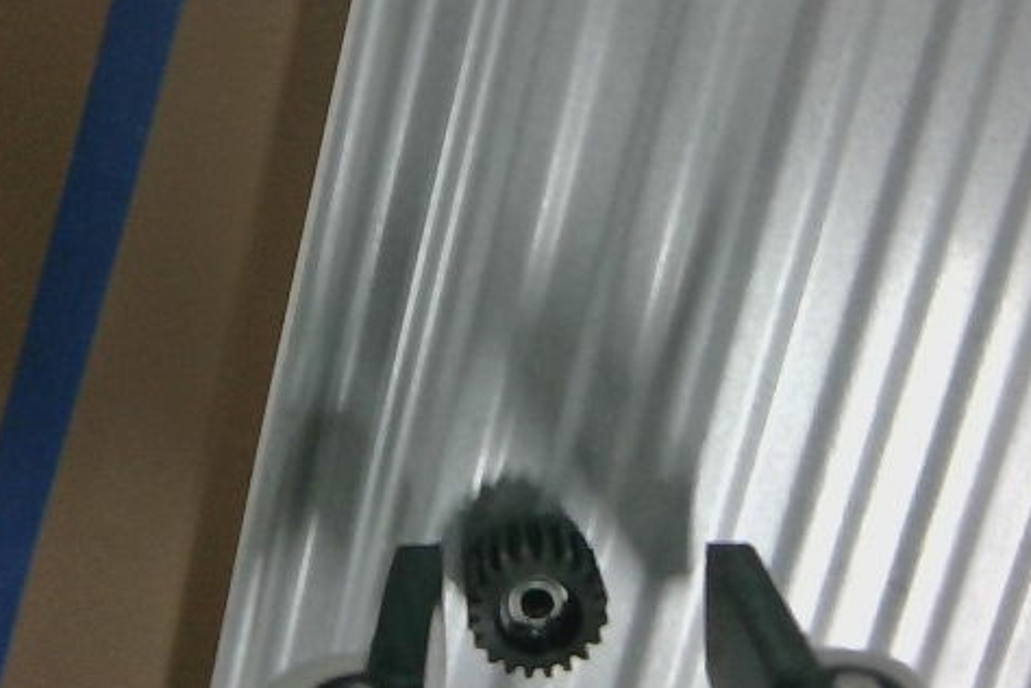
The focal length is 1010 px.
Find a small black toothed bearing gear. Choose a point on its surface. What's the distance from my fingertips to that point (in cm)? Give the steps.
Where the fingertips would meet: pixel (574, 610), depth ≈ 16.0 cm
Small black toothed bearing gear: pixel (533, 588), depth ≈ 15.2 cm
Ahead = object depth - fingertip depth = 15.2 - 16.0 = -0.8 cm
Right of the fingertips ≈ -0.7 cm
Down from the fingertips ≈ -0.6 cm
Distance = √(ahead² + right² + down²) = √((-0.8)² + (-0.7)² + (-0.6)²) = 1.2 cm
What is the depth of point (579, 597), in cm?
14.8
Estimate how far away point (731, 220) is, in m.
0.153
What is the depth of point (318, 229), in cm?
14.8
